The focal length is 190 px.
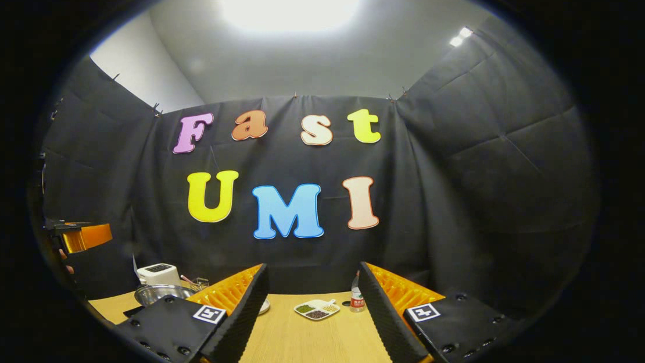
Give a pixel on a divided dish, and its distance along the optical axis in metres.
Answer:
(316, 309), 0.602 metres

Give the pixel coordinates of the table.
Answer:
(301, 346)

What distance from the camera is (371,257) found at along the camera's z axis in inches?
35.17

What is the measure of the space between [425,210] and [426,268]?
1.134 ft

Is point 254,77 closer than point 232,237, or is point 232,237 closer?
point 232,237

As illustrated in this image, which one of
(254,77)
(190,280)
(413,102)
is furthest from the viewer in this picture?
(254,77)

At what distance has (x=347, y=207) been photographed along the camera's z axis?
976 millimetres

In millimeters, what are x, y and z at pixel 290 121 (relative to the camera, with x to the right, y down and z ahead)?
(-202, -442, 1150)

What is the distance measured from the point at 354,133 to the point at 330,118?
0.672ft

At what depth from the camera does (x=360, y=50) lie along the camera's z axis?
182.2 cm

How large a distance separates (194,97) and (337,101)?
2.30 meters

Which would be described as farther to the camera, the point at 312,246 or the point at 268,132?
the point at 268,132

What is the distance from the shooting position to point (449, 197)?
28.53 inches

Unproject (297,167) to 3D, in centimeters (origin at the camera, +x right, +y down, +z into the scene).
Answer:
(-14.0, -9.0, 103.0)

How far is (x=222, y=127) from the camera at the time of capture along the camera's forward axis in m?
1.08

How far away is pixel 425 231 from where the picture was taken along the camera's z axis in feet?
2.72

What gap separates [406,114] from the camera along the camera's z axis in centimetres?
114.7

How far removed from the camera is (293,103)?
1224 mm

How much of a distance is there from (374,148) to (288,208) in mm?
663
